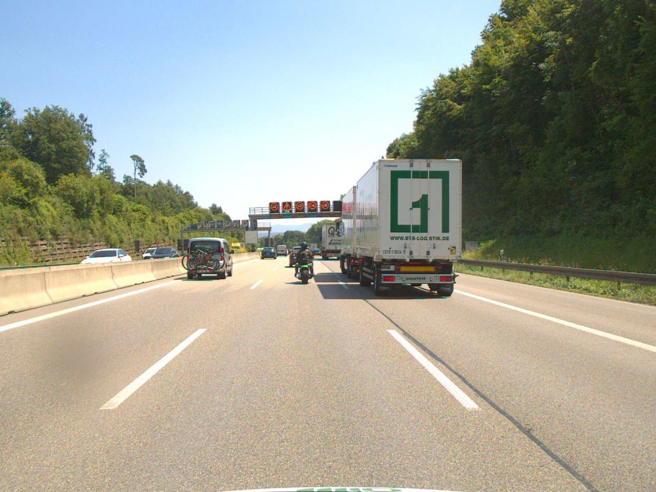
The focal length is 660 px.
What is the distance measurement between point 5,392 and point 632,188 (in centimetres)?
3429

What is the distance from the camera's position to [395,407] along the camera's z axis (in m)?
6.37

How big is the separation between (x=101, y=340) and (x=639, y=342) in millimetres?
8614

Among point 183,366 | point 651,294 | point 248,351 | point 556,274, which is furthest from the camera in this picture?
point 556,274

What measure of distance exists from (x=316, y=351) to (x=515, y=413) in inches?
159

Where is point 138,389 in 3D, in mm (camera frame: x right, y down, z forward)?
(-2009, 1457, 6999)

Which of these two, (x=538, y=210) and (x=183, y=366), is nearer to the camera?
(x=183, y=366)

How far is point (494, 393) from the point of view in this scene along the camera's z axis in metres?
6.98

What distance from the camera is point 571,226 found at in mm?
37868

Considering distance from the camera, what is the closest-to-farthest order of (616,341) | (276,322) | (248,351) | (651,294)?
(248,351)
(616,341)
(276,322)
(651,294)

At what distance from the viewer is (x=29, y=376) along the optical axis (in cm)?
770

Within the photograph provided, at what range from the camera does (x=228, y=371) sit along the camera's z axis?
8.11m

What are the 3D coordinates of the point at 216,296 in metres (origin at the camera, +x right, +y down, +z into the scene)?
(-3.37, 1.45, 19.97)

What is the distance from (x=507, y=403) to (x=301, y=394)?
6.78 feet

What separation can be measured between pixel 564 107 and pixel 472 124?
23.6m

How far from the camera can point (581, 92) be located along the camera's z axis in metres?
45.6

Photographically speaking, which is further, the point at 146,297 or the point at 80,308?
the point at 146,297

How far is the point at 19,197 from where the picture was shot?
234 ft

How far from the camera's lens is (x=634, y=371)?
827cm

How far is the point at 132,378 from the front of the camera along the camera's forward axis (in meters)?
7.63

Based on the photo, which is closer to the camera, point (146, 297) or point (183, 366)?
point (183, 366)

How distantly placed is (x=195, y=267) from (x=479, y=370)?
2113cm

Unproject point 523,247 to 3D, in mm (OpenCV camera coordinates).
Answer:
(11837, 69, 40428)
